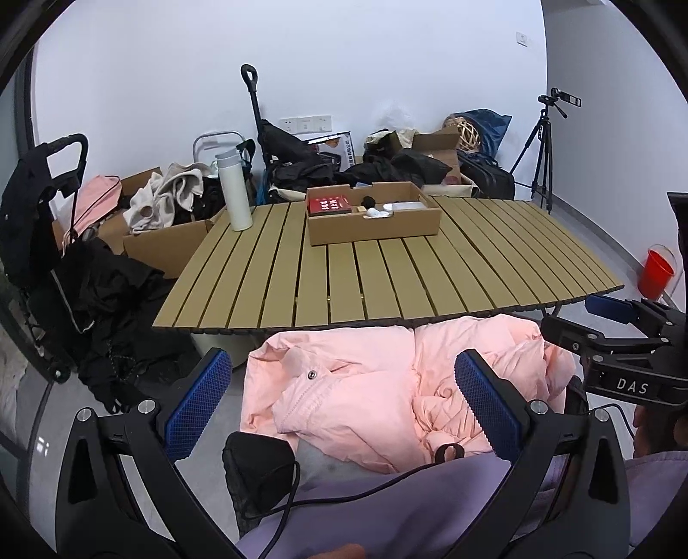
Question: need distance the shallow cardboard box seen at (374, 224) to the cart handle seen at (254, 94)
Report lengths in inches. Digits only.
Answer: 29.3

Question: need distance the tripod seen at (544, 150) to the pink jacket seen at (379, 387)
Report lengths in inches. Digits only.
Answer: 61.1

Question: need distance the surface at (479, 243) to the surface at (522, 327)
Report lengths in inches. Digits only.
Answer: 11.0

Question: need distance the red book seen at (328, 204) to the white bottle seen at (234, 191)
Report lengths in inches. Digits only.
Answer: 9.8

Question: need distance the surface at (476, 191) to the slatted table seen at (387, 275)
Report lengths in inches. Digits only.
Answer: 24.5

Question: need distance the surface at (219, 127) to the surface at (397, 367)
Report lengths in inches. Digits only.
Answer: 50.6

